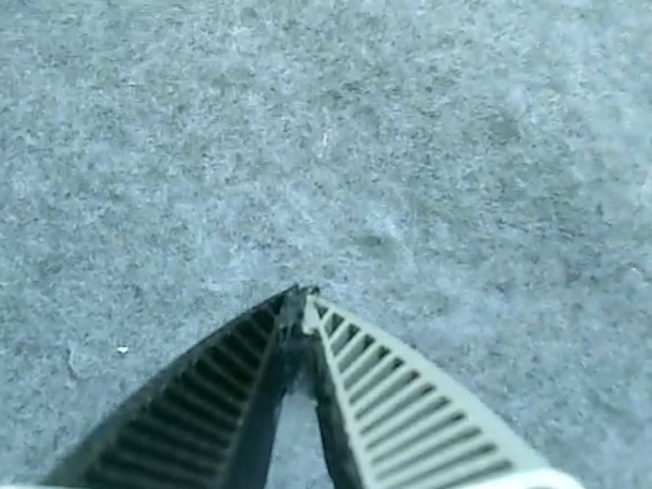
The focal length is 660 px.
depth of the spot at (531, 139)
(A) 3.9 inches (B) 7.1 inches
B

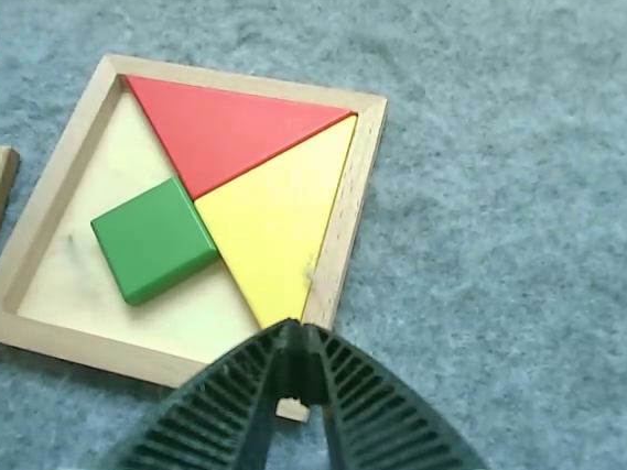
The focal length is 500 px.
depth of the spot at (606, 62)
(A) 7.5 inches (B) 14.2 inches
A

